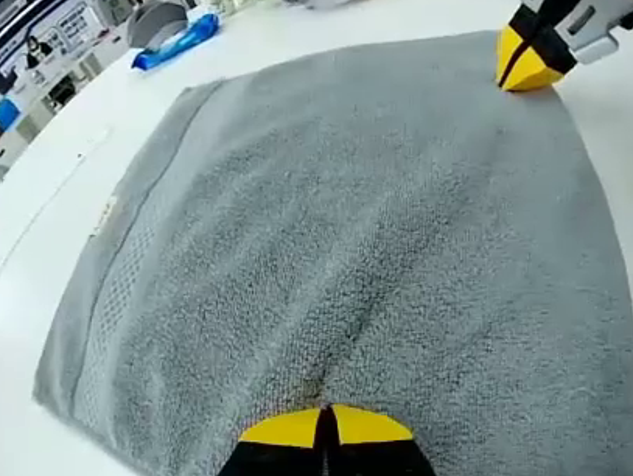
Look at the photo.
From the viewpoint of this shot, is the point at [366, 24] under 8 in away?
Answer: No
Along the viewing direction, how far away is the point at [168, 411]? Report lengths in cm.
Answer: It's roughly 12.9 cm from the lens.
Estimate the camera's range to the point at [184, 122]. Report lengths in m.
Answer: I'd say 0.286 m.
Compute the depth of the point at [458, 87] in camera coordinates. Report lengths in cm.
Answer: It's roughly 20.5 cm from the lens.
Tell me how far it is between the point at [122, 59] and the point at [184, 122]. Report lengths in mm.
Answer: My estimate is 717 mm.
